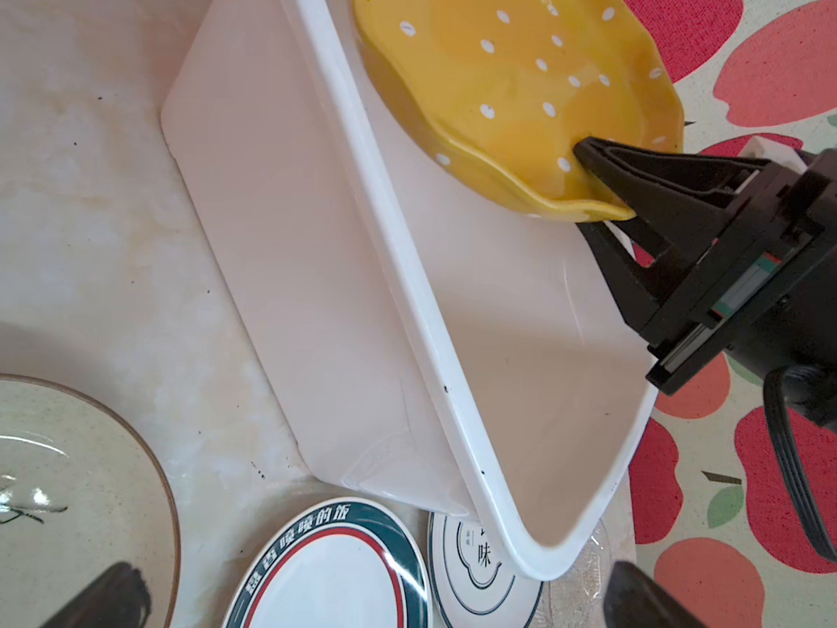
Tell me whether the lettered plate at (485, 597) needs to go down or up in the image to reach the white plastic bin at (456, 363).
Answer:
up
The lettered plate at (485, 597) is where the yellow scalloped plate at (513, 60) needs to go. Does it have to move closer to the camera or farther from the camera?
Answer:
farther
With respect to the camera, is the white plastic bin at (456, 363) moved farther or closer when it's brought to the lettered plate at (485, 597)?
Answer:
farther
